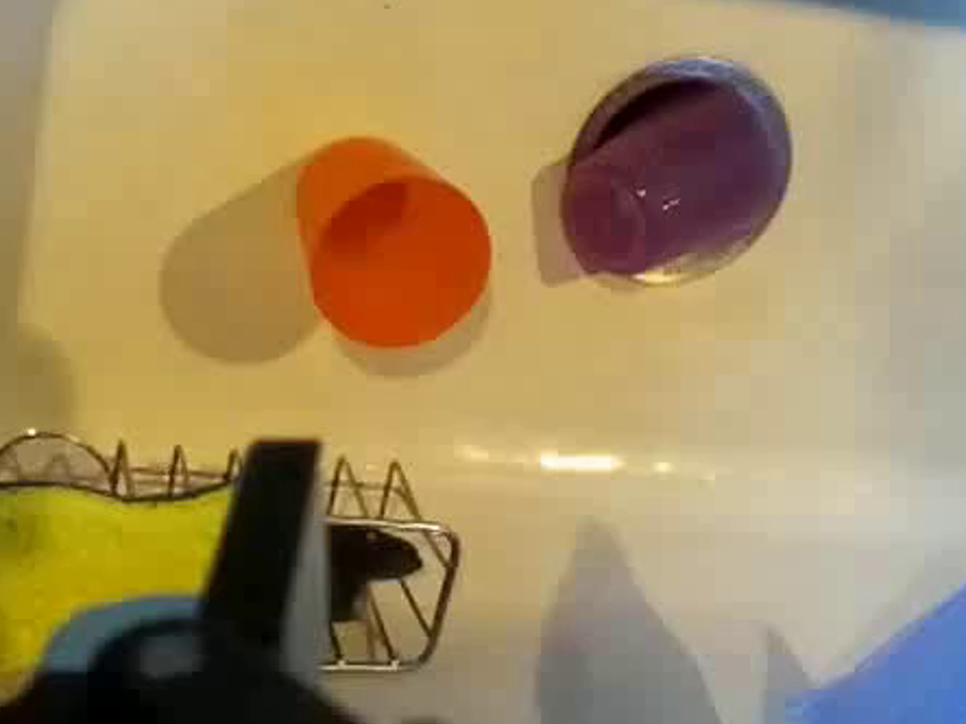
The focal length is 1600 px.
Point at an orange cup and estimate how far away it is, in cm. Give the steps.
Location: (393, 227)
Edge pixels: (381, 140), (411, 345)
Size in the image = √((411 - 381)² + (345 - 140)²) = 207 px
Real size ≈ 8.7 cm
Distance from the camera = focal length · real size / size in the image = 1600 · 8.7 / 207 = 67.2 cm
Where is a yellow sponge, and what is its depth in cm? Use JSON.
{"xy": [44, 548], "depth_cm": 57.1}
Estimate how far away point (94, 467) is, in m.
0.677
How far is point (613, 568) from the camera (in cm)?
71.3
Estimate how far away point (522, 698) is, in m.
0.663
